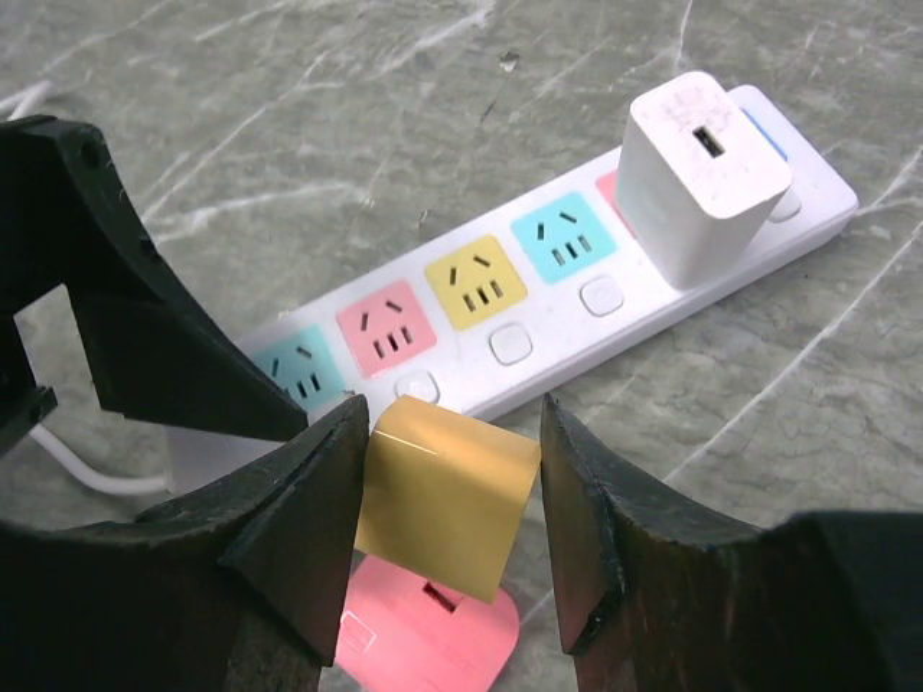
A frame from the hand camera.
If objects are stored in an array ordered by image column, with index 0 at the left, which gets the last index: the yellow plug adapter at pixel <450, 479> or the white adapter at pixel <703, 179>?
the white adapter

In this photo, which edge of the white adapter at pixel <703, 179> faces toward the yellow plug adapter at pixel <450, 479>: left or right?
left

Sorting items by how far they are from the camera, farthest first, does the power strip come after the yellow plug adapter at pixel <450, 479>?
no

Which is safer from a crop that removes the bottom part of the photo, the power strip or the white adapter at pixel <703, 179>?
the white adapter

